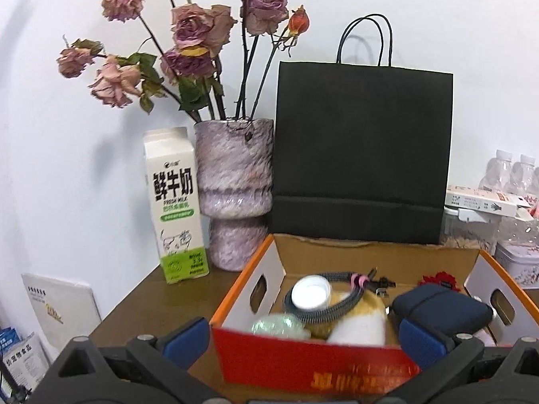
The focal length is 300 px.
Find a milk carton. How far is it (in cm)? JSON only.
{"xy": [170, 155], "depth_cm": 37.3}
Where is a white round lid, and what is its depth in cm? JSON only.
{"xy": [311, 292], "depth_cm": 30.4}
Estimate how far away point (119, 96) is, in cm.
27.9
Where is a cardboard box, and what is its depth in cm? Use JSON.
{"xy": [309, 366], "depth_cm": 23.2}
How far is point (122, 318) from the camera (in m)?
0.339
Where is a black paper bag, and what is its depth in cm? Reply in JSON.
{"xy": [362, 137], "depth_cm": 38.9}
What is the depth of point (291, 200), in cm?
42.8
